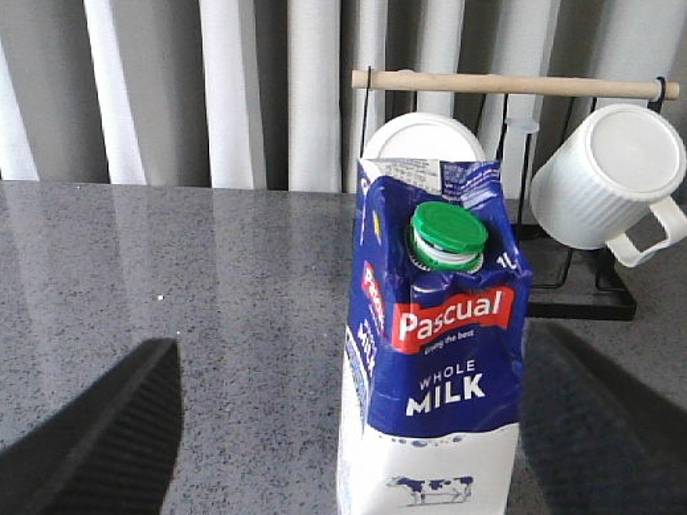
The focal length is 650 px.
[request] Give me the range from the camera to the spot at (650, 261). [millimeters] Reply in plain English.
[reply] Somewhere near 607 millimeters.
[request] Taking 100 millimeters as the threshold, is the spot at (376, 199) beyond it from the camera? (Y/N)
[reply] Y.
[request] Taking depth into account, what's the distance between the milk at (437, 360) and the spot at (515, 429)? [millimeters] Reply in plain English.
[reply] Just about 54 millimeters.
